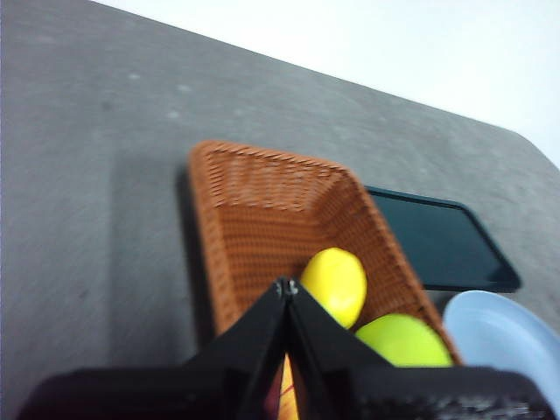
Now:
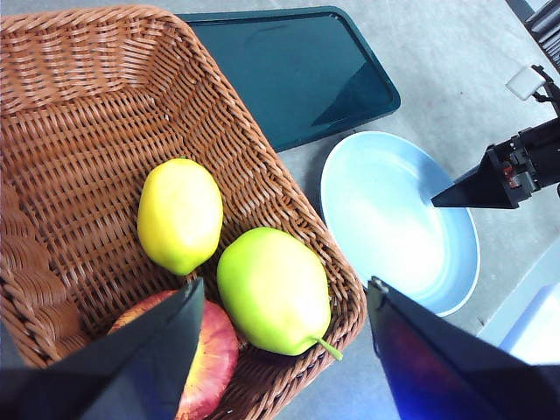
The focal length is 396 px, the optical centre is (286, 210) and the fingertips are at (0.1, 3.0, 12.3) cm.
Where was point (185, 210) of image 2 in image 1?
[339, 280]
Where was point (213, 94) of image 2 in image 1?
[367, 221]
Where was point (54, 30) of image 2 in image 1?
[279, 161]
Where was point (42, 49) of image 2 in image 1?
[267, 170]
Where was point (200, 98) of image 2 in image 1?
[357, 224]
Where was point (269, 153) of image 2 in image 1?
[406, 267]
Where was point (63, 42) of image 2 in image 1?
[280, 169]
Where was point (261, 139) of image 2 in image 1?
[401, 256]
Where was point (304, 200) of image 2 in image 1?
[433, 310]
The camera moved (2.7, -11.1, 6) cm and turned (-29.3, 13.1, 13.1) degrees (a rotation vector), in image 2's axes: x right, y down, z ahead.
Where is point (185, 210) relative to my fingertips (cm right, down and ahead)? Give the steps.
In image 1: (339, 280)
Lens distortion: small
Without the rotation = (339, 280) rotated by (29.3, -13.1, -13.1) degrees = (238, 69)
Parallax in y = 69 - 210 = -141 px
Pixels from centre = 69 - 210 = -141 px
Depth = (focal length * move down - pixels from centre * move ahead) / parallax = (396 * (-11.1) - (-141) * 6) / (-141) = (-4395.6 - (-846)) / (-141) = -3549.6 / (-141) = 25.2 cm
Right of the camera = (x - centre x) * depth / focal length = (185 - 286) * 25.2 / 396 = -6.4 cm
Down from the camera = (y - centre y) * depth / focal length = (210 - 210) * 25.2 / 396 = 0.0 cm
Offset = (right, down, depth) - fingertips = (-6.4, 0.0, 25.2) - (0.1, 3.0, 12.3) = (-6.5, -3.0, 12.9) cm
Between the fingers? no
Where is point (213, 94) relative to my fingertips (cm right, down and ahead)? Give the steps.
In image 1: (367, 221)
Lens distortion: small
Without the rotation = (367, 221) rotated by (29.3, -13.1, -13.1) degrees = (254, -6)
Parallax in y = -6 - 94 = -100 px
Pixels from centre = -6 - 210 = -216 px
Depth = (focal length * move down - pixels from centre * move ahead) / parallax = (396 * (-11.1) - (-216) * 6) / (-100) = (-4395.6 - (-1296)) / (-100) = -3099.6 / (-100) = 31.0 cm
Right of the camera = (x - centre x) * depth / focal length = (213 - 286) * 31.0 / 396 = -5.7 cm
Down from the camera = (y - centre y) * depth / focal length = (94 - 210) * 31.0 / 396 = -9.1 cm
Offset = (right, down, depth) - fingertips = (-5.7, -9.1, 31.0) - (0.1, 3.0, 12.3) = (-5.8, -12.1, 18.7) cm
Between the fingers? no
